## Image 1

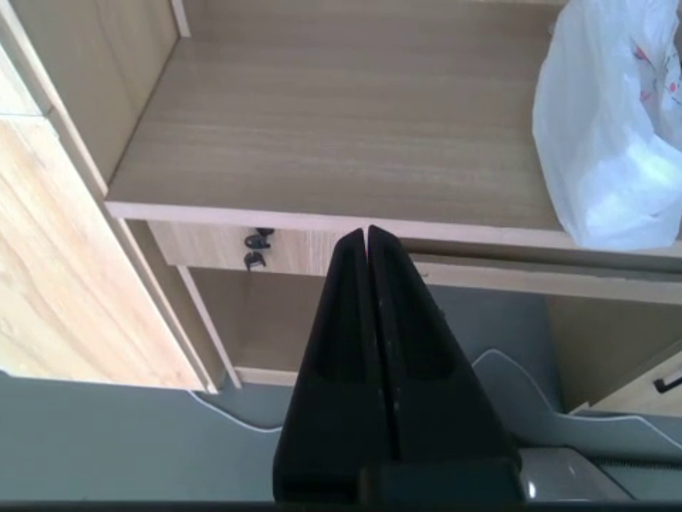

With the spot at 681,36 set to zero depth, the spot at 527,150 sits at -16.8 cm.
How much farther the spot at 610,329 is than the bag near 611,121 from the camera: 55.6 cm.
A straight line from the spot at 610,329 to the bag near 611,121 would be 69.4 cm long.
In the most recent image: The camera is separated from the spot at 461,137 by 59.5 cm.
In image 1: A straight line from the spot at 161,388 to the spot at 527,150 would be 100.2 cm long.
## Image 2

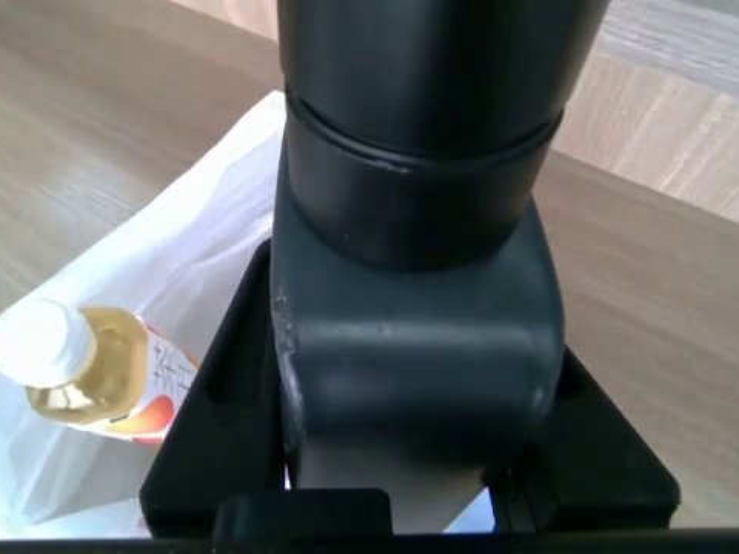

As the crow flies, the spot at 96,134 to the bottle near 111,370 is 38.6 cm.
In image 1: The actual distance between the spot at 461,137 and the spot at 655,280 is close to 31.4 cm.
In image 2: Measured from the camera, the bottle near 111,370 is 25.2 cm away.
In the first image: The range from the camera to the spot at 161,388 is 114.9 cm.
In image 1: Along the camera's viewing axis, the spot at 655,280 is 61.6 cm out.
